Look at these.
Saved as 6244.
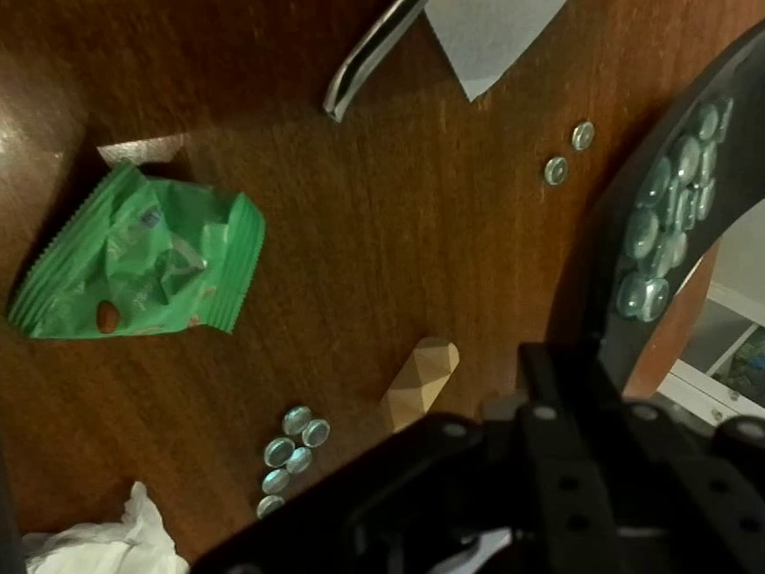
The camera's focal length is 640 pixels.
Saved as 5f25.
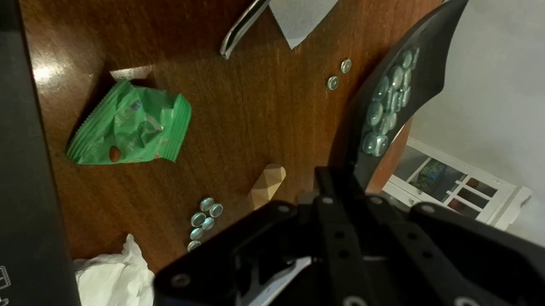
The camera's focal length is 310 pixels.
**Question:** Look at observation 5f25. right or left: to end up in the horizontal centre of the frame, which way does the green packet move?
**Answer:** right

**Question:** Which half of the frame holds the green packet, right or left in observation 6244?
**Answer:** left

